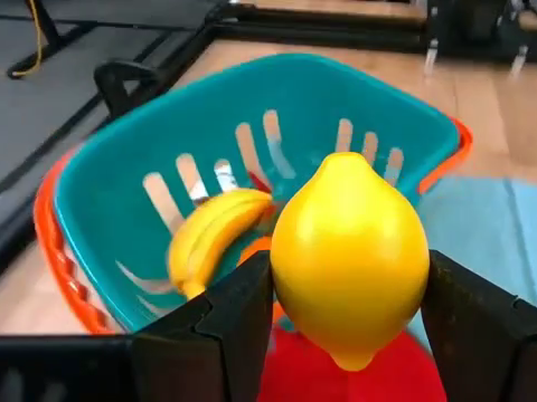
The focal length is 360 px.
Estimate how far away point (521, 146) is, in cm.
35.2
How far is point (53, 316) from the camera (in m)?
0.243
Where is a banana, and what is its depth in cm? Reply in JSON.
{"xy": [214, 237], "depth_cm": 24.9}
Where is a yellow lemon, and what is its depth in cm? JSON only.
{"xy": [348, 259], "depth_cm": 8.3}
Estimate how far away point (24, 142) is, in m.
1.674
